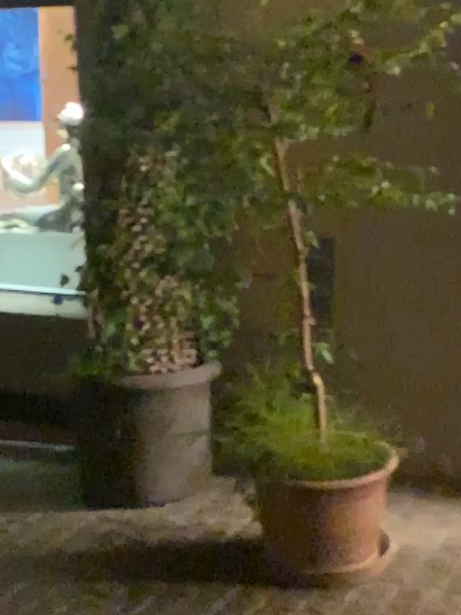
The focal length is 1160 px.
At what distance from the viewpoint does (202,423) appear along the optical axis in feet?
13.5

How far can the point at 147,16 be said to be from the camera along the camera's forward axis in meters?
3.99

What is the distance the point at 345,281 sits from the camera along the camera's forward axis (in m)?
4.47

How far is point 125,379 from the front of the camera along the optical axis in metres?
4.25

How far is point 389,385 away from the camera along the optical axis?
443 cm

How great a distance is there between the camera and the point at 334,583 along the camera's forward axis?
357 centimetres

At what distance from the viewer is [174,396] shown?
4.17 m

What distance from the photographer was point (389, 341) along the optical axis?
4.41 metres

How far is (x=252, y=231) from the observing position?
3.61 m
